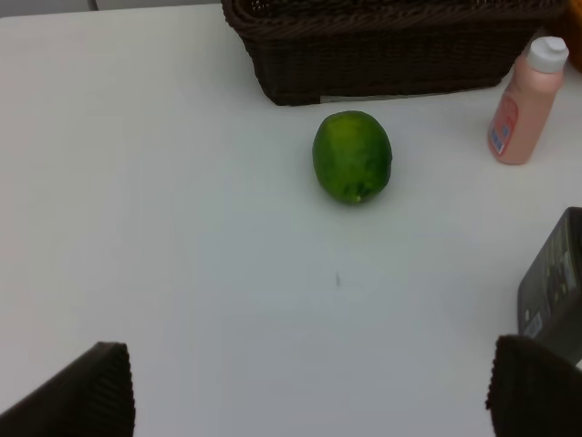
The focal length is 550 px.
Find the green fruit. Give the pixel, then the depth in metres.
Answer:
(351, 156), 0.418 metres

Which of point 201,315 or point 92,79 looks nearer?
point 201,315

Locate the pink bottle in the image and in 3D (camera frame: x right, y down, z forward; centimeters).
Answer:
(524, 104), at (17.8, -8.7, 42.6)

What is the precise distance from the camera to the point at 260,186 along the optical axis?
46.8cm

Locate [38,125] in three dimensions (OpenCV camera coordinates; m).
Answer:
(-0.235, -0.087, 0.521)

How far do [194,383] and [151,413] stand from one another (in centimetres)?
3.1

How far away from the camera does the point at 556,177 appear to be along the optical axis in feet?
1.530

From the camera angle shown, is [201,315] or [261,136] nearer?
[201,315]

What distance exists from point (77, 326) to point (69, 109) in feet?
0.786

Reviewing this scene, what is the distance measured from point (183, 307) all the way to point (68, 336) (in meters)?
0.079

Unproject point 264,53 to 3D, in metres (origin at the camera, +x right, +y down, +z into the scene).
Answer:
(-0.022, -0.135, 0.453)

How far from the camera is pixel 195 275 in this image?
1.358 feet

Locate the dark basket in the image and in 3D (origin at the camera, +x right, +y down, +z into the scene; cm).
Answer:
(391, 46), at (8.4, -14.3, 46.3)

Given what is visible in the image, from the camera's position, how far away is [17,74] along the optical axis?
1.869 ft

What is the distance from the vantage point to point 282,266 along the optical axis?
16.41 inches

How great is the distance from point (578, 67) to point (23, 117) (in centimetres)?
53.7

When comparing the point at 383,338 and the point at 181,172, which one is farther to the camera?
the point at 181,172

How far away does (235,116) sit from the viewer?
524mm

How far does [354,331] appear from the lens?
38.2 cm

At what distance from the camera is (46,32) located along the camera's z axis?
61.5 cm
